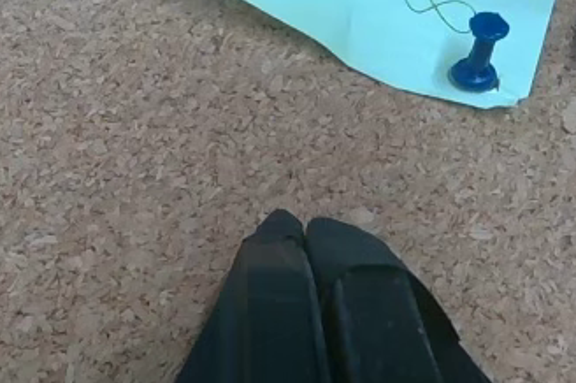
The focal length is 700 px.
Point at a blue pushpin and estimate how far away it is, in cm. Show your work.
Pixel: (471, 72)
Opposite edges: (471, 89), (486, 13)
Size in the image = √((486 - 471)² + (89 - 13)²) = 77 px
Physical size ≈ 1.4 cm
Depth = focal length · physical size / size in the image = 700 · 1.4 / 77 = 12.7 cm
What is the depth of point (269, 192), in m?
0.114
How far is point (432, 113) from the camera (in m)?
0.126
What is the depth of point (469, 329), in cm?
10.3
